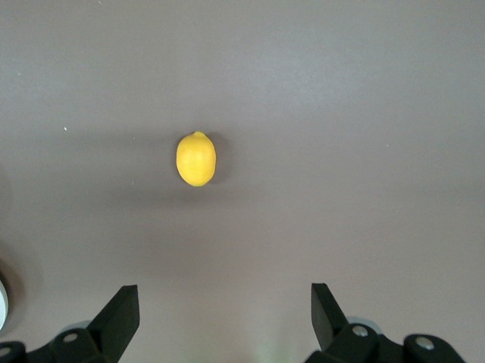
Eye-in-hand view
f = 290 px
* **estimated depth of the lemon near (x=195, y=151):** 46.8 centimeters
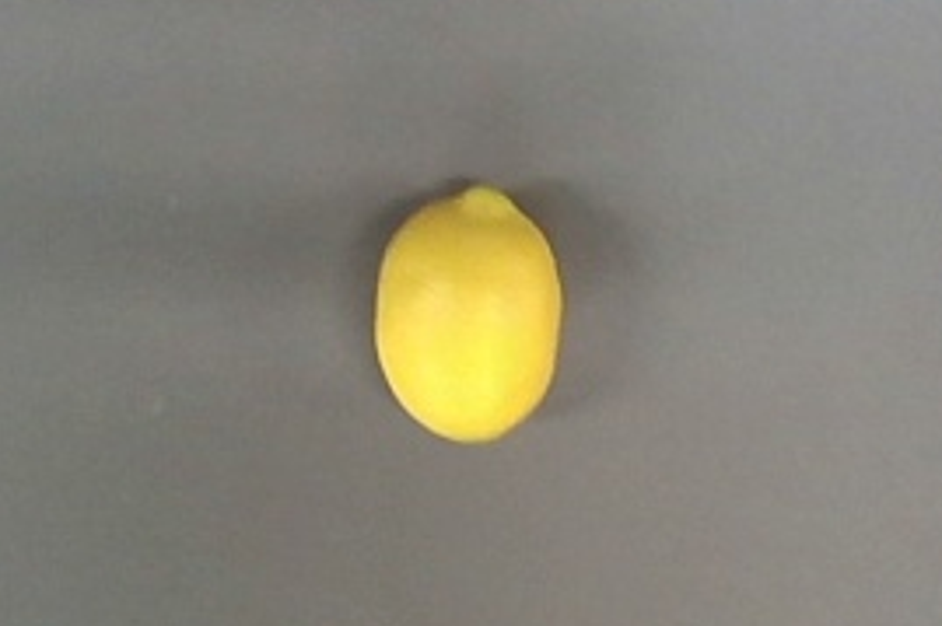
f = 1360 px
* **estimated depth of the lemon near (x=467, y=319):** 45.9 centimeters
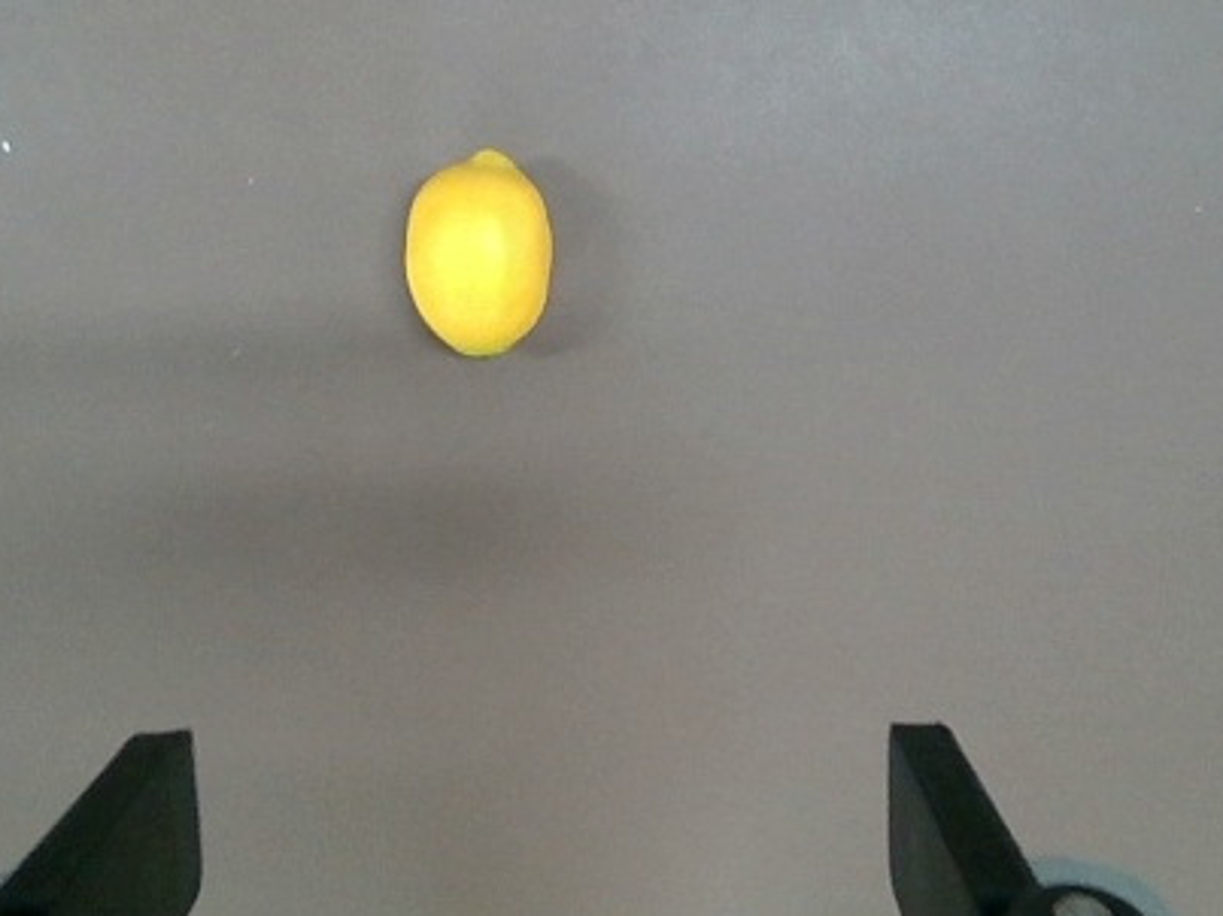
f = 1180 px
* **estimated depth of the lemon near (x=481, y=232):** 50.5 centimeters
